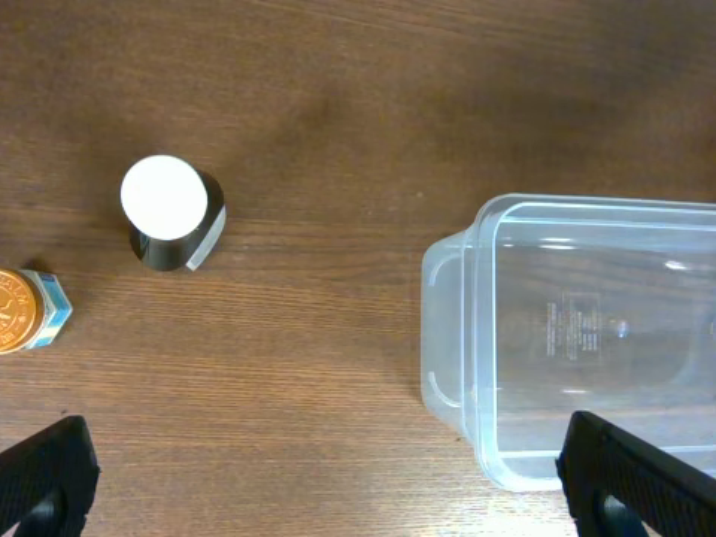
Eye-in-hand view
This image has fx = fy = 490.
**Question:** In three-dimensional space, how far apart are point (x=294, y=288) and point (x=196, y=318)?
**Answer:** Approximately 0.060 meters.

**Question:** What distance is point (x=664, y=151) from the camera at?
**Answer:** It's 0.371 meters away.

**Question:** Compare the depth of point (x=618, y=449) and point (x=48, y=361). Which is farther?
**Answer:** That's point (x=48, y=361).

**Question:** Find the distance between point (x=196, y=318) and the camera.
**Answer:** Around 0.279 meters.

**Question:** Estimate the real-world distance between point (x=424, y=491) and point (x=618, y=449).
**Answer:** My estimate is 0.252 meters.

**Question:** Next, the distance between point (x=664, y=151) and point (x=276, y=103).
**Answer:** ~0.289 meters

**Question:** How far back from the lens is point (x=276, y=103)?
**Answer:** Roughly 0.300 meters.

